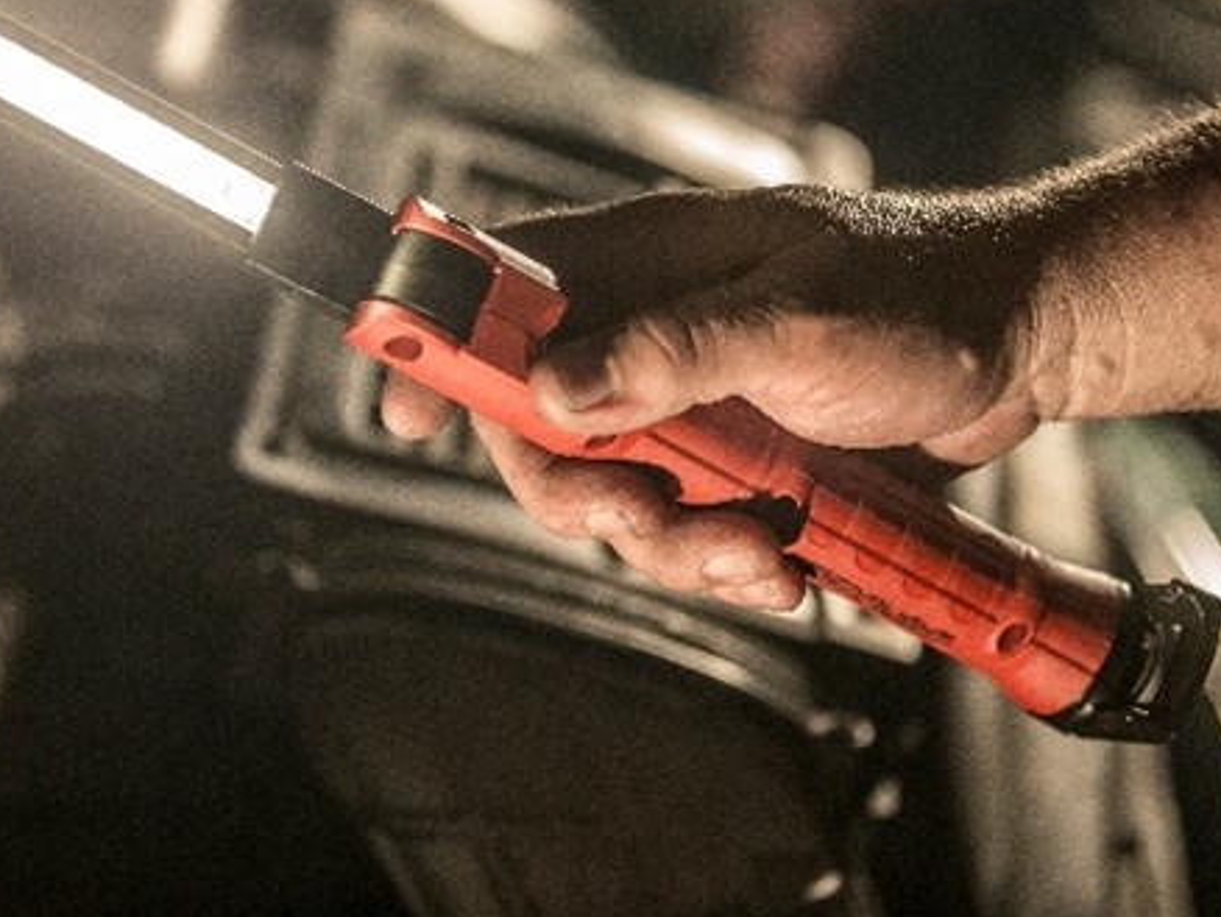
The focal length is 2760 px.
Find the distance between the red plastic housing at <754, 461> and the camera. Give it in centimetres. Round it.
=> 53 cm
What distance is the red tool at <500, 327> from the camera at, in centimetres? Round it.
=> 51 cm
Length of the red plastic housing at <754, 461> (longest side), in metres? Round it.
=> 0.16 m
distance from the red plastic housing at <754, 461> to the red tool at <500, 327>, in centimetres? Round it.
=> 6 cm
